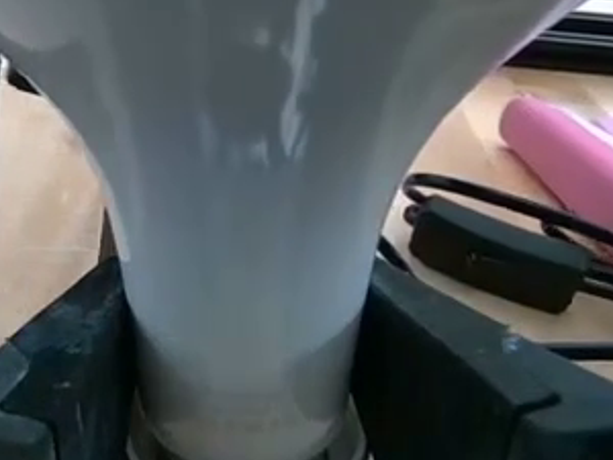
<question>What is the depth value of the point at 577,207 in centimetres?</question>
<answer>30.6</answer>
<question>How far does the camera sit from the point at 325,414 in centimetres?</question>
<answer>9.3</answer>
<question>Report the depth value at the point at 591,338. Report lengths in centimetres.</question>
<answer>25.7</answer>
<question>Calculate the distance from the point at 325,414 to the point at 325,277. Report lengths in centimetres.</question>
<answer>2.5</answer>
